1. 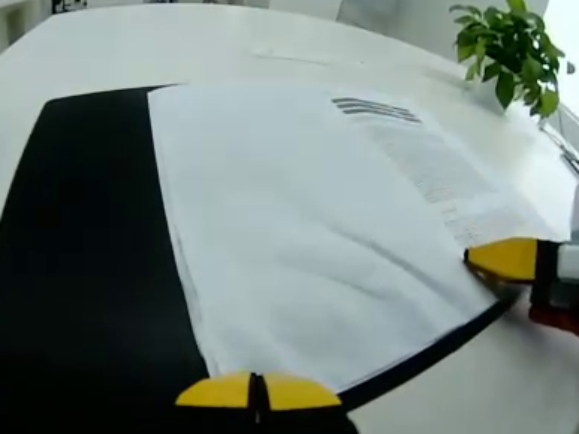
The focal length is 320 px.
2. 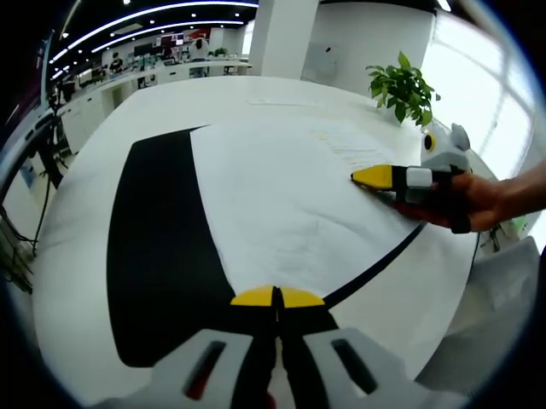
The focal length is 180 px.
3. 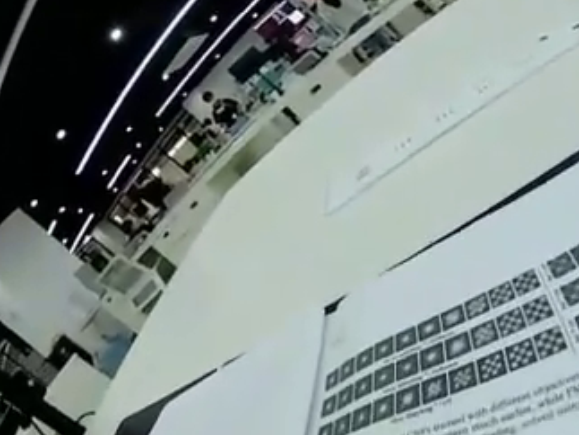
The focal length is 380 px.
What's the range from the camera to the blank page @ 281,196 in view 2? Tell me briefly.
Depth: 18.5 centimetres.

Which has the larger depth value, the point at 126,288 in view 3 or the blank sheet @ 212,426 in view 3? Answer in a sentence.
I'd go with the point at 126,288 in view 3.

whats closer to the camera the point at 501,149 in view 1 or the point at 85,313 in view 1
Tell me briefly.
The point at 85,313 in view 1, it seems.

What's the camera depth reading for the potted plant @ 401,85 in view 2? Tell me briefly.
Depth: 53.8 centimetres.

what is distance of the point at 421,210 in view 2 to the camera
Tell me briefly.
17.2 centimetres or so.

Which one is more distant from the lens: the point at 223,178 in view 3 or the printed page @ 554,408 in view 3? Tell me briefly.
the point at 223,178 in view 3

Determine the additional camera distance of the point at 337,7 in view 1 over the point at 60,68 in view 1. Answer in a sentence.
The point at 337,7 in view 1 is 231.6 centimetres farther back.

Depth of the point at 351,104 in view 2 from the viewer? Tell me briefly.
Looks like 68.2 centimetres.

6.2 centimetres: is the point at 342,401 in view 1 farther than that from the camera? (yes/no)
Yes

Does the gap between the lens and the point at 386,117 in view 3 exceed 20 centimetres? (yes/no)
Yes

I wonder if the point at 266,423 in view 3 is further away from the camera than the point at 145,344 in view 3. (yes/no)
No

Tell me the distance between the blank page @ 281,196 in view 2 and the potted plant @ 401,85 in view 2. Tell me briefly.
Estimated: 86.8 centimetres.

